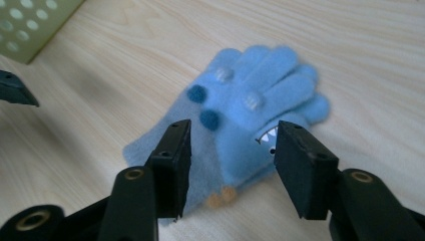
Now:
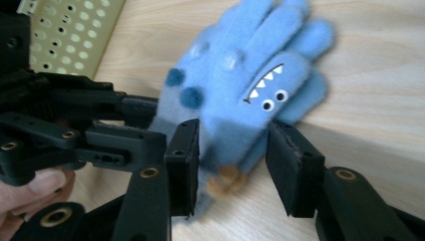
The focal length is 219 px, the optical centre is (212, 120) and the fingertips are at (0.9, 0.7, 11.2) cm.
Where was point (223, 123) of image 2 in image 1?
[234, 152]
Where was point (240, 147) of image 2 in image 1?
[244, 176]
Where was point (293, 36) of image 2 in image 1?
[304, 102]
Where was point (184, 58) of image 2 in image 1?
[207, 77]
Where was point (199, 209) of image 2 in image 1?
[187, 210]
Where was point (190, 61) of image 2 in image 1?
[214, 83]
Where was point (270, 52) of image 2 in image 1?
[284, 108]
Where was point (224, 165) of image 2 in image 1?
[227, 185]
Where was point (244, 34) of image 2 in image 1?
[267, 81]
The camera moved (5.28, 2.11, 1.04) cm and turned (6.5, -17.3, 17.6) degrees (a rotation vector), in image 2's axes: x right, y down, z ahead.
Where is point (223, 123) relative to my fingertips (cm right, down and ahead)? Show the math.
Match in image 1: (234, 152)
Lens distortion: small
With the camera's turn undone = (234, 152) rotated by (-6.5, 17.3, -17.6) degrees = (320, 162)
Disparity in x = 320 - 223 = 97 px
Pixels from centre = 320 - 212 = 108 px
Depth = (focal length · move right - pixels from centre · move ahead) / disparity = (219 · 5.28 - 108 · 1.04) / 97 = (1156.32 - 112.32) / 97 = 1044 / 97 = 10.8 cm
Right of the camera = (x - centre x) · depth / focal length = (223 - 212) · 10.8 / 219 = 0.5 cm
Down from the camera = (y - centre y) · depth / focal length = (123 - 120) · 10.8 / 219 = 0.1 cm
From the fingertips = (right, down, depth) - fingertips = (0.5, 0.1, 10.8) - (0.9, 0.7, 11.2) = (-0.4, -0.6, -0.4) cm
Between the fingers? yes
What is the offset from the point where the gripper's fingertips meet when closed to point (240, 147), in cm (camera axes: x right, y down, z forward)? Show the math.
Match in image 1: (244, 176)
Lens distortion: small
With the camera's turn undone = (244, 176) rotated by (-6.5, 17.3, -17.6) degrees = (341, 186)
Disparity in x = 341 - 240 = 101 px
Pixels from centre = 341 - 212 = 129 px
Depth = (focal length · move right - pixels from centre · move ahead) / disparity = (219 · 5.28 - 129 · 1.04) / 101 = (1156.32 - 134.16) / 101 = 1022.16 / 101 = 10.1 cm
Right of the camera = (x - centre x) · depth / focal length = (240 - 212) · 10.1 / 219 = 1.3 cm
Down from the camera = (y - centre y) · depth / focal length = (147 - 120) · 10.1 / 219 = 1.2 cm
From the fingertips = (right, down, depth) - fingertips = (1.3, 1.2, 10.1) - (0.9, 0.7, 11.2) = (0.4, 0.5, -1.1) cm
Between the fingers? yes
